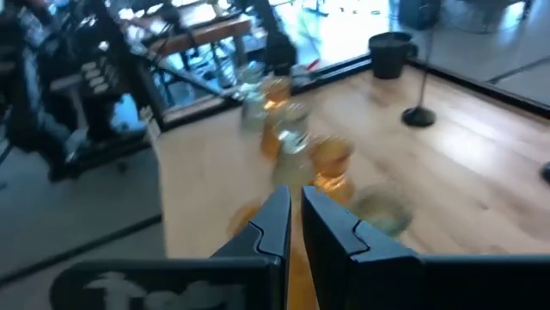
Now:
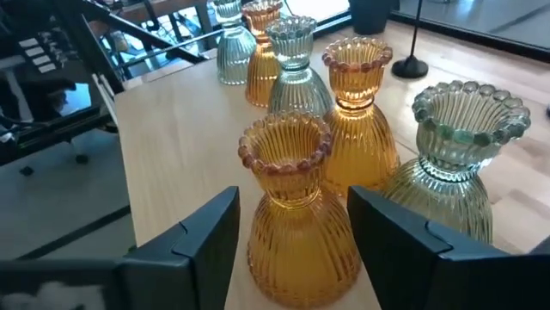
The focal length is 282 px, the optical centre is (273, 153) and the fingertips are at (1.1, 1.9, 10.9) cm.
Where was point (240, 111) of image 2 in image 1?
[255, 159]
